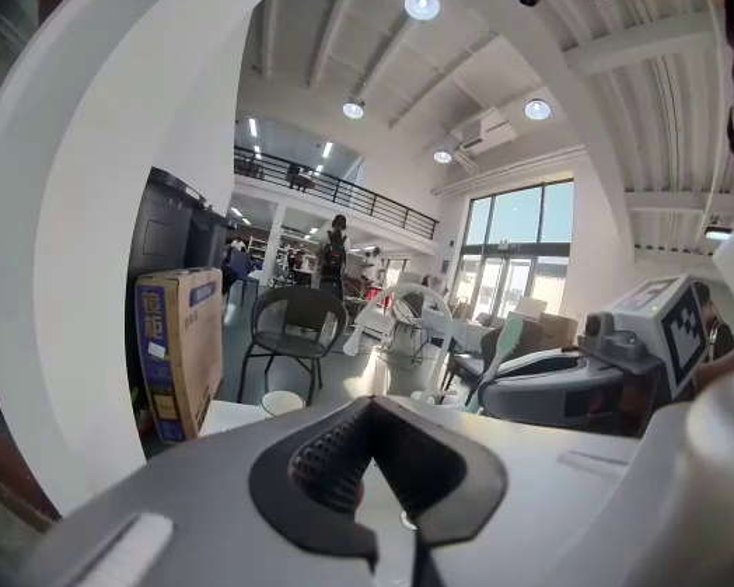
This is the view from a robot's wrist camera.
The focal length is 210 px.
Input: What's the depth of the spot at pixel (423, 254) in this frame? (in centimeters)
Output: 734.8 cm
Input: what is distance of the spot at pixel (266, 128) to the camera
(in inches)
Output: 186.6 in
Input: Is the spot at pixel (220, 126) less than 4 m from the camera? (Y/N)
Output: Y
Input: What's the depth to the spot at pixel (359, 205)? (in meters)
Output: 6.022 m
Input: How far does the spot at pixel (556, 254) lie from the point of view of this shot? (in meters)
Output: 3.879 m
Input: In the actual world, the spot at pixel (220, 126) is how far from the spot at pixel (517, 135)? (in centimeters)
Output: 631.1 cm
